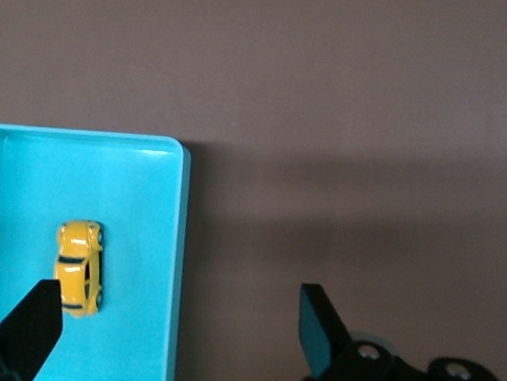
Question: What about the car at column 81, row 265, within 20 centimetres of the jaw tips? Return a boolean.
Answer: False

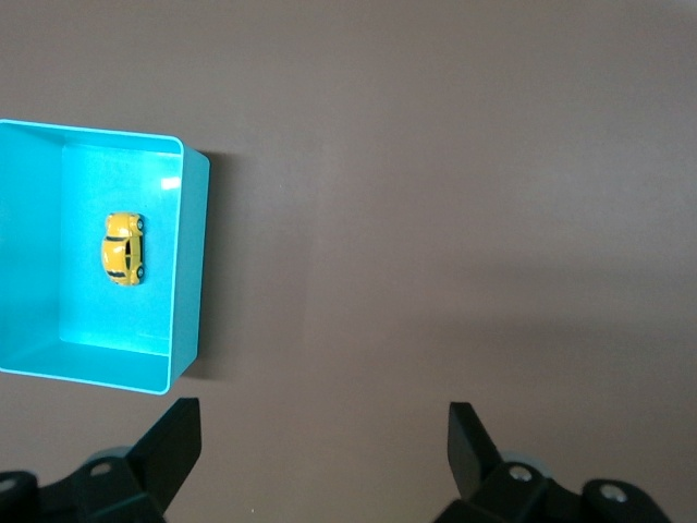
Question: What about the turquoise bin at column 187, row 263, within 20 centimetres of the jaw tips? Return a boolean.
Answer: False

